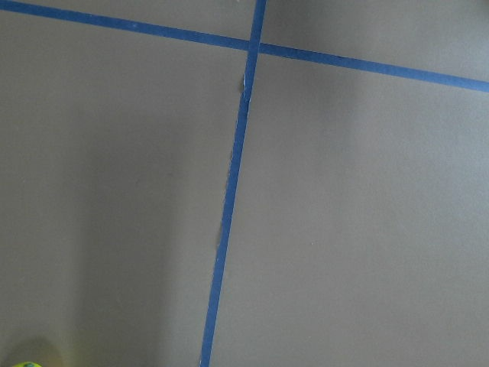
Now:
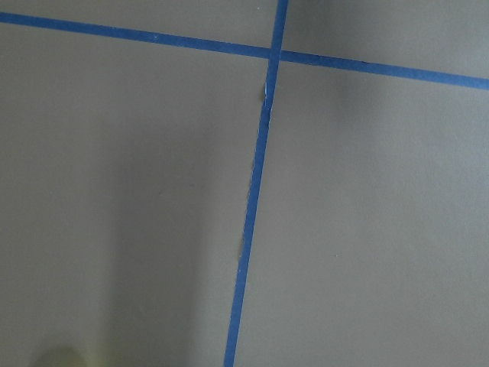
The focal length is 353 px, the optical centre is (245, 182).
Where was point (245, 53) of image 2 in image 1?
[225, 44]
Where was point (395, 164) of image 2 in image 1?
[368, 155]
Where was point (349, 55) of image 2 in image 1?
[325, 49]
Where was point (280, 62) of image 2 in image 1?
[259, 54]
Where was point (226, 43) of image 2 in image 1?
[206, 34]
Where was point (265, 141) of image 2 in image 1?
[244, 131]
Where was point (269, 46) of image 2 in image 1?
[248, 38]
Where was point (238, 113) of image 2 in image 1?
[217, 104]
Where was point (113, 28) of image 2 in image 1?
[91, 15]
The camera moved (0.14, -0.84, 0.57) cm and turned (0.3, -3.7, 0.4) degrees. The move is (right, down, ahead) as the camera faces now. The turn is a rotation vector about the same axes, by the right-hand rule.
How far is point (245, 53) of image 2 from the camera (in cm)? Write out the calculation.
In image 1: (225, 44)
Lens distortion: small
With the camera's turn undone = (225, 44) rotated by (-0.3, 3.7, -0.4) degrees = (247, 46)
Disparity in y = 46 - 53 = -7 px, too small to triangulate
Estimated depth ≈ 34.7 cm
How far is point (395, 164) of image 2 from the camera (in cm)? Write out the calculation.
In image 1: (368, 155)
Lens distortion: small
With the camera's turn undone = (368, 155) rotated by (-0.3, 3.7, -0.4) degrees = (394, 155)
Disparity in y = 155 - 164 = -9 px, too small to triangulate
Estimated depth ≈ 34.8 cm
